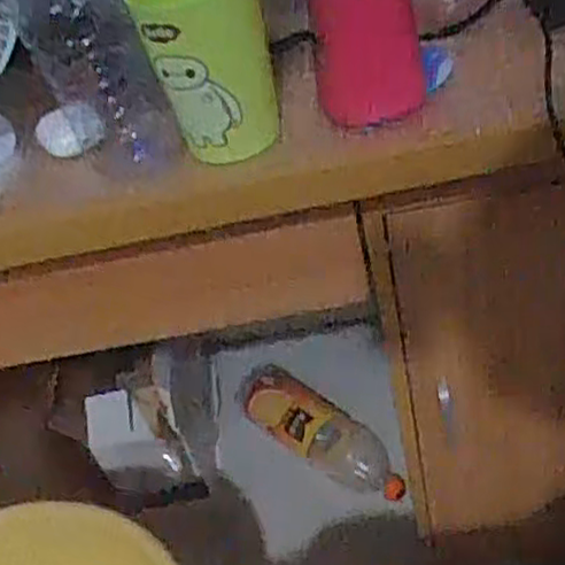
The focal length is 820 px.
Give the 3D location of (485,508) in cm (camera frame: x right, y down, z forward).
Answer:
(24.5, 27.3, 97.1)

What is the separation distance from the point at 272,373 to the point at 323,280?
642 millimetres

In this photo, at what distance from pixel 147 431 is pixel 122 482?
0.12m

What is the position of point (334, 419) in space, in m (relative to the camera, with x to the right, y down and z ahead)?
(0.081, 0.214, 1.261)

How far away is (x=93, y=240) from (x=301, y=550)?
723 millimetres

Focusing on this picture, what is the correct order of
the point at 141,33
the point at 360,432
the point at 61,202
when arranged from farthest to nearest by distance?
the point at 360,432, the point at 61,202, the point at 141,33

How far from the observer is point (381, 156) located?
569mm

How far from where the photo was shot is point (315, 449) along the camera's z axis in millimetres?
1241

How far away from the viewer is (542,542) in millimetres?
1000

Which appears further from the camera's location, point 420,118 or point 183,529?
point 183,529

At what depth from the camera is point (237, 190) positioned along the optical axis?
0.60 m

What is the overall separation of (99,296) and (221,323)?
0.364 ft

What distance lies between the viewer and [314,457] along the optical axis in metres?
1.24

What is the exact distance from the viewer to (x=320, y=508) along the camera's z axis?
1.22 meters

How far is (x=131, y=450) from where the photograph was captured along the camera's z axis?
113.3 cm

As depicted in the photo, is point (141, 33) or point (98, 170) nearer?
point (141, 33)

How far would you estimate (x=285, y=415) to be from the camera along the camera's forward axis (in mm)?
1258

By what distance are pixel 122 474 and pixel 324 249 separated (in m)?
0.64

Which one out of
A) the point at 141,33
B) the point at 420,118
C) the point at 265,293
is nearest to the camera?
the point at 141,33

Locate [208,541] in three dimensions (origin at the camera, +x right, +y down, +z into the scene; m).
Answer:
(-0.112, 0.391, 1.210)

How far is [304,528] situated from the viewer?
121.1 cm

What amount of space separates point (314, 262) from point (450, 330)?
164 millimetres
